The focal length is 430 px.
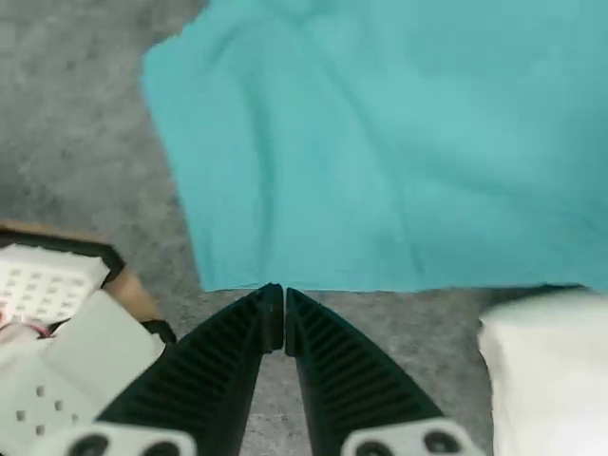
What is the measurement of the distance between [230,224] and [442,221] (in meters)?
0.10

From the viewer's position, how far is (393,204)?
19.5 centimetres

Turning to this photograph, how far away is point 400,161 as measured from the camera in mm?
185

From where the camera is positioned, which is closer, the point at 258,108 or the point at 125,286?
the point at 258,108

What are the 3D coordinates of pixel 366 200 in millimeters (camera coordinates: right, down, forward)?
(30, -11, 194)

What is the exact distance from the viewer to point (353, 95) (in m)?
0.17

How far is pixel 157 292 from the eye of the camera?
0.23m

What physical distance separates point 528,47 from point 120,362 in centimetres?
22.2

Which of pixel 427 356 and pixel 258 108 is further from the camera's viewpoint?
pixel 427 356

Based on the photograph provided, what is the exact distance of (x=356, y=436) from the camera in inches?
2.90

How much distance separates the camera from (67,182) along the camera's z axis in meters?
0.20

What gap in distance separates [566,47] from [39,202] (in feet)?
0.78

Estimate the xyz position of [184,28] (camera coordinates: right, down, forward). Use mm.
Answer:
(-44, -76, 168)

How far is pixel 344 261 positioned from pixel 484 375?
111mm

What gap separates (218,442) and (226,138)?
0.439 feet

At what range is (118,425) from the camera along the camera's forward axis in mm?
76

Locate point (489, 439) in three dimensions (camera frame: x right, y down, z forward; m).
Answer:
(0.118, 0.134, 0.270)

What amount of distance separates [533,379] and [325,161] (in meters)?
0.14

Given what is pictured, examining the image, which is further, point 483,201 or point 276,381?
point 276,381

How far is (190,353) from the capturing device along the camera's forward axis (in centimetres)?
9.9

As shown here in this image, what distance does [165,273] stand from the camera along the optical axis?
22.7 centimetres
